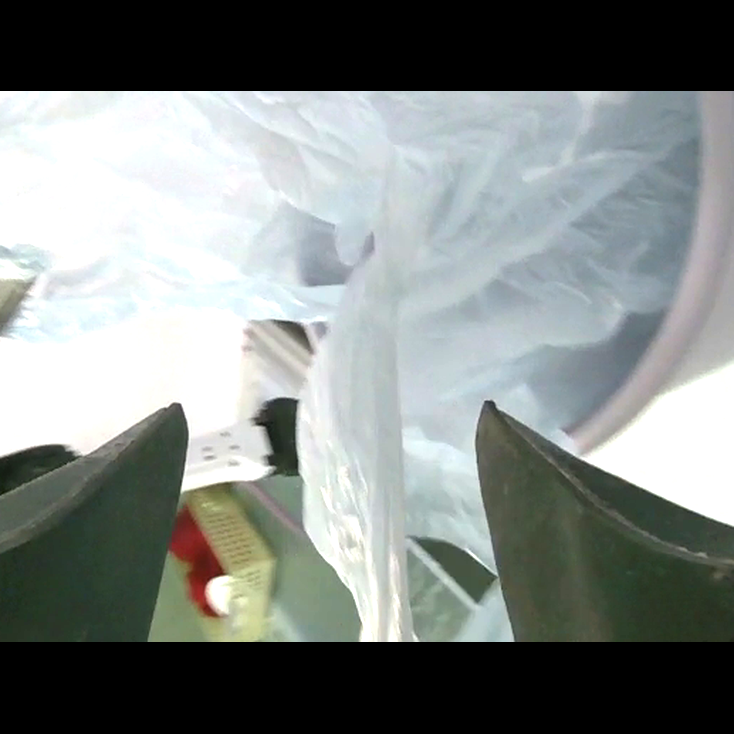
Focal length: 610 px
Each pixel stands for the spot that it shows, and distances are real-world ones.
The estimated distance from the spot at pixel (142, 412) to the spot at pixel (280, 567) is 34 cm.
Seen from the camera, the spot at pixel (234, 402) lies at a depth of 105 cm.
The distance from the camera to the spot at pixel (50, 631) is 8 cm.
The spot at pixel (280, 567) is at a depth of 101 cm.
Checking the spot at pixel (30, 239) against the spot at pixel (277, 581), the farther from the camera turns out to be the spot at pixel (277, 581).
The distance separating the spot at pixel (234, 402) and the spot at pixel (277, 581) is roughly 31 cm.
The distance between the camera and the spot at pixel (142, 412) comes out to 95 cm.
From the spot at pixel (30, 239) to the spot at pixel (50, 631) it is 21 cm.
